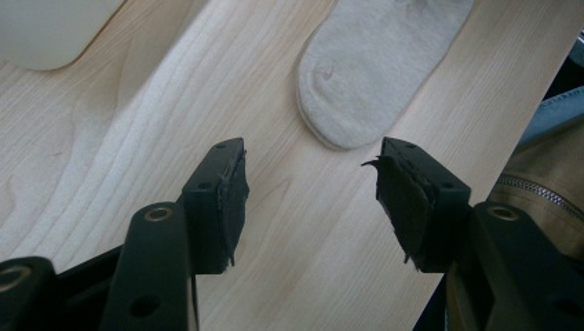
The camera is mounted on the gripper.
If I drew a straight line from the spot at (463, 200) to the spot at (429, 62), how long would it be?
A) 6.8 in
B) 4.2 in
Answer: A)
If I drew a straight line from the spot at (115, 71) to the spot at (391, 82), how long would it be?
A) 2.5 in
B) 4.2 in
C) 7.2 in
Answer: C)
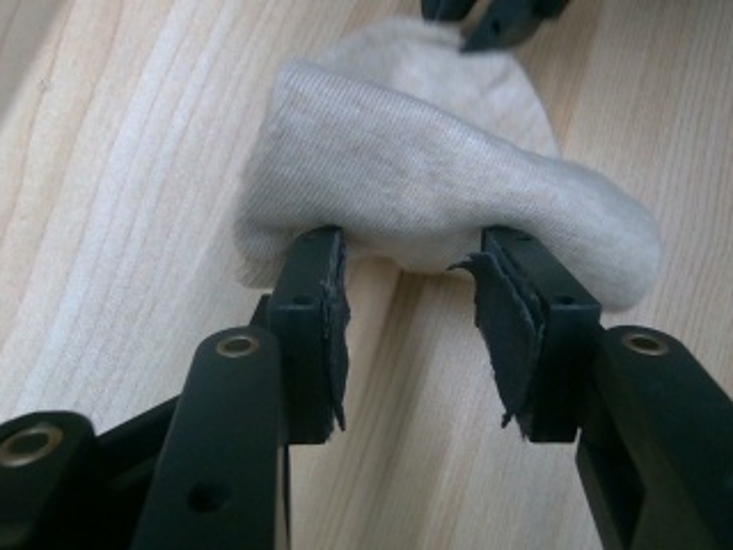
If I drew a straight line from the spot at (413, 376) to the spot at (113, 308), how long would it be?
A) 3.3 in
B) 13.0 in
C) 1.6 in
D) 6.5 in
Answer: A)
If I drew a straight line from the spot at (349, 211) to the spot at (713, 328), how long would it be?
A) 2.1 in
B) 4.6 in
C) 3.1 in
Answer: B)
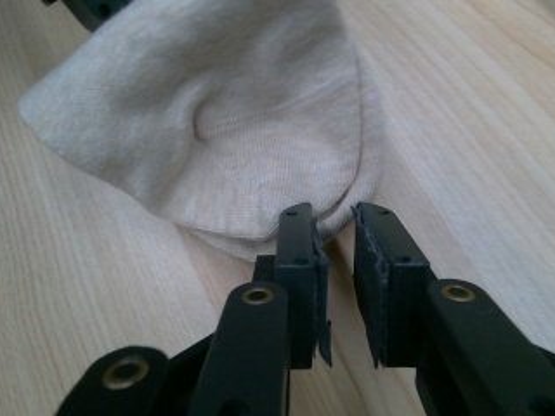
If I drew a straight line from the spot at (139, 162) to the spot at (96, 56), how long would it be?
A) 0.9 in
B) 2.0 in
Answer: A)
If I drew a straight line from the spot at (179, 253) to the spot at (203, 264), how long would it be?
Answer: 0.3 in
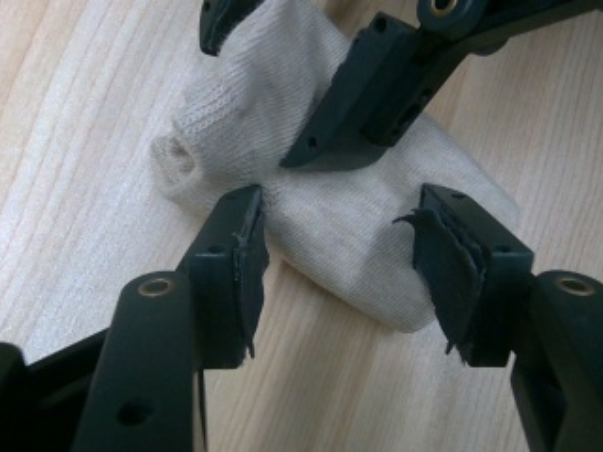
If I drew a straight line from the spot at (76, 132) to the spot at (91, 29), how long would it be?
A) 0.5 in
B) 1.5 in
C) 0.3 in
D) 0.8 in
Answer: B)
If I drew a straight line from the spot at (228, 360) to the spot at (146, 304), how long would it be?
A) 1.9 in
B) 1.2 in
C) 0.8 in
Answer: C)
